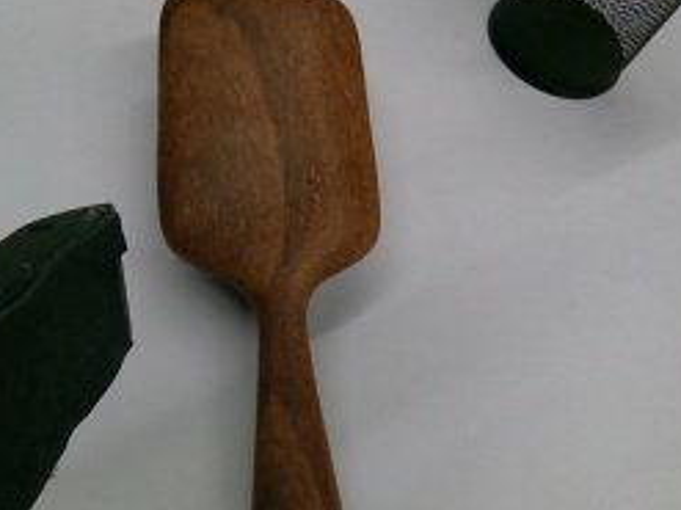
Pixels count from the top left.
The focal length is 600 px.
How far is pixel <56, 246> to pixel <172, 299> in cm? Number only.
17
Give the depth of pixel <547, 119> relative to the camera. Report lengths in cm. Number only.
31
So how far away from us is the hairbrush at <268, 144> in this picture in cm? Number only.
22
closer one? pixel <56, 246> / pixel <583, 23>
pixel <56, 246>
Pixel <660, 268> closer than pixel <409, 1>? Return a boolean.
true
